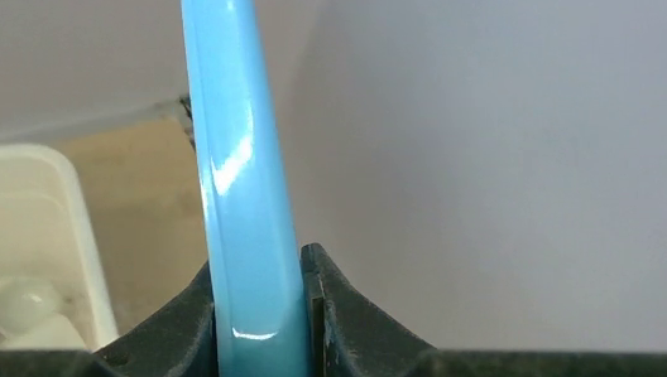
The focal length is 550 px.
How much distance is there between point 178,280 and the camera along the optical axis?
59.3cm

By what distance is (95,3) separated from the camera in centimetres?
59.3

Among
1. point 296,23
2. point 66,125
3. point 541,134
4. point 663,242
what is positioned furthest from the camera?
point 66,125

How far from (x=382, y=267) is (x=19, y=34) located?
46.2 centimetres

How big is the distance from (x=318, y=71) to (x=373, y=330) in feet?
1.39

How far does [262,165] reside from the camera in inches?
4.46

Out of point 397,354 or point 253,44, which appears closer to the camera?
point 397,354

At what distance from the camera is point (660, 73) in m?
0.26

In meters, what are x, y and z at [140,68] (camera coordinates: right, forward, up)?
(-0.254, 0.696, 0.158)

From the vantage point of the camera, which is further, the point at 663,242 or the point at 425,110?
the point at 425,110

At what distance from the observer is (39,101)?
0.65 m

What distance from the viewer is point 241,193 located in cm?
11.0

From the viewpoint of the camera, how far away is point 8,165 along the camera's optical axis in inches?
16.31

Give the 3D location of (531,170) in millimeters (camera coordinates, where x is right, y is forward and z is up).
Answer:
(115, 336, 10)

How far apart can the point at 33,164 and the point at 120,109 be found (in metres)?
0.32

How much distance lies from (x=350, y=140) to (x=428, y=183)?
0.313 ft

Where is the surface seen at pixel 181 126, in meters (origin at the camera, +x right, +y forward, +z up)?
(-0.211, 0.738, 0.085)

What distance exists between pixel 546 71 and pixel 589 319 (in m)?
0.15

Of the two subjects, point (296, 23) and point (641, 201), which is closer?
point (641, 201)

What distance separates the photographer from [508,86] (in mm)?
331

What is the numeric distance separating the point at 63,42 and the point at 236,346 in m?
0.62

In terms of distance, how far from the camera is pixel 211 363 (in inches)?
2.67

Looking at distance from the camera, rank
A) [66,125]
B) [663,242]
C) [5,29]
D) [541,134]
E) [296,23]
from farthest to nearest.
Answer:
[66,125] → [5,29] → [296,23] → [541,134] → [663,242]
